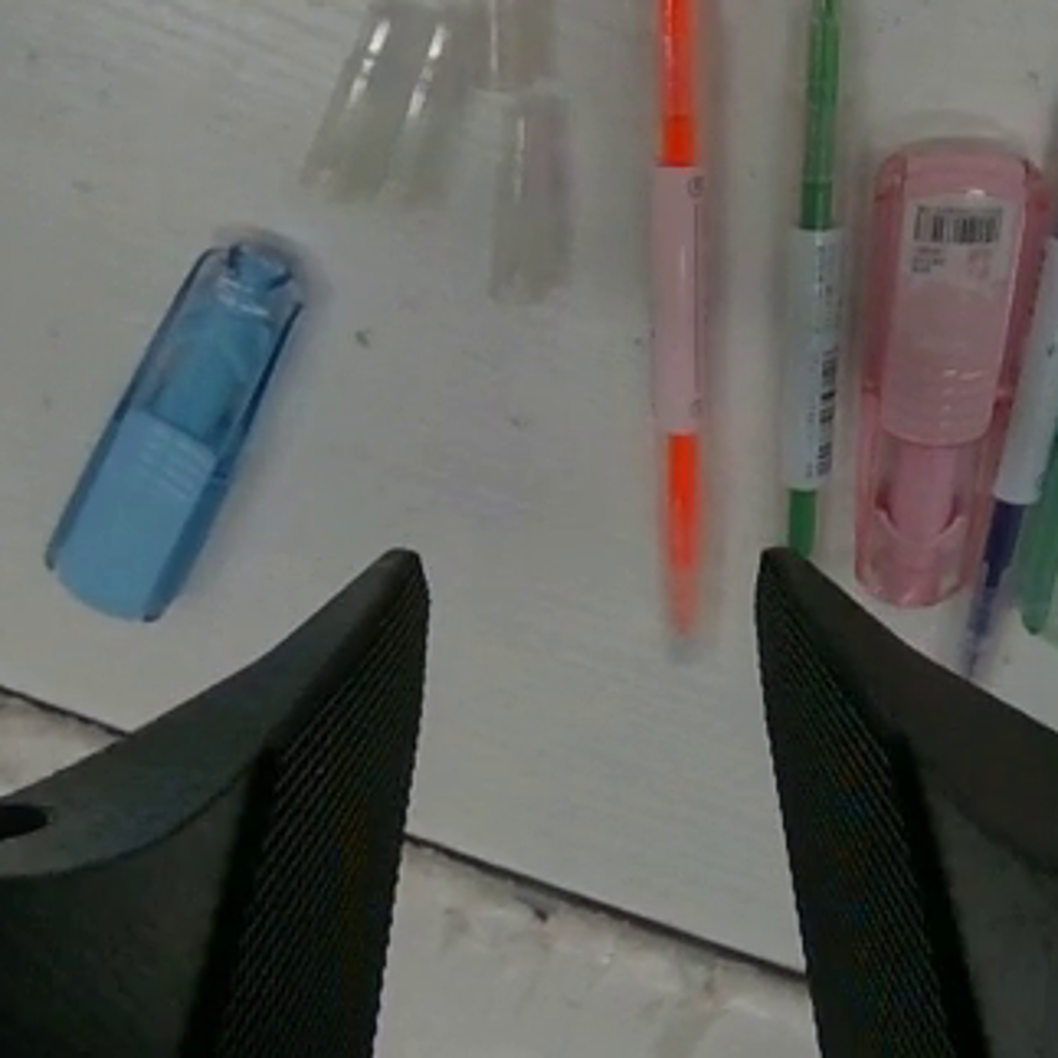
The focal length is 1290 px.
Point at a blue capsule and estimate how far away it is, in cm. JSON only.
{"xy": [178, 427], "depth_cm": 23.7}
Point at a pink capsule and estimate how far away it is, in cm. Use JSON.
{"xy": [944, 371], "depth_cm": 21.5}
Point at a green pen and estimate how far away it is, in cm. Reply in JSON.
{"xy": [813, 280], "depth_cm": 21.5}
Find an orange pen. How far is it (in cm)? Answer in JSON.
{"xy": [673, 247], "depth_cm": 21.7}
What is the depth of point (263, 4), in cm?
21.4
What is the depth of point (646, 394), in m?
0.24
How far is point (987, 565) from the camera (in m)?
0.24
